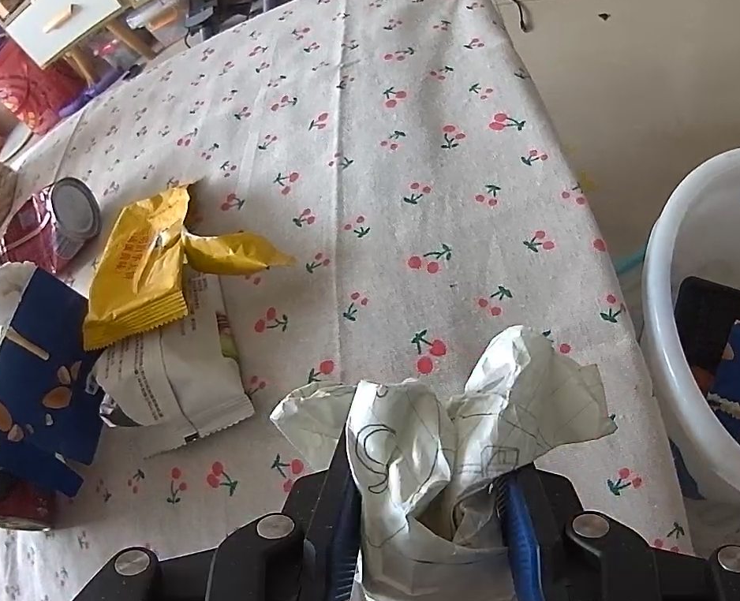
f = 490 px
| farthest of the point at (x=147, y=502) and the point at (x=377, y=461) | the point at (x=147, y=502) |
| camera range to the point at (x=169, y=356) | 20.7 cm |
| depth of the point at (x=675, y=207) | 18.3 cm |
| the point at (x=644, y=170)–the point at (x=67, y=233) distance | 61.2 cm |
| camera range to the point at (x=67, y=233) | 29.0 cm |
| d_depth(the point at (x=644, y=170), the point at (x=604, y=360)) | 35.7 cm |
